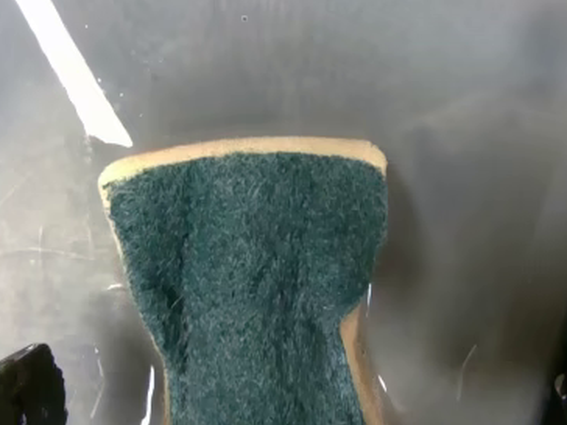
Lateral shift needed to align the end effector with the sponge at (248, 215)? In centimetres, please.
1.0 cm to the left
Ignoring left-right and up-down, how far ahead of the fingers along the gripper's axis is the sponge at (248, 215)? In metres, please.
0.006 m
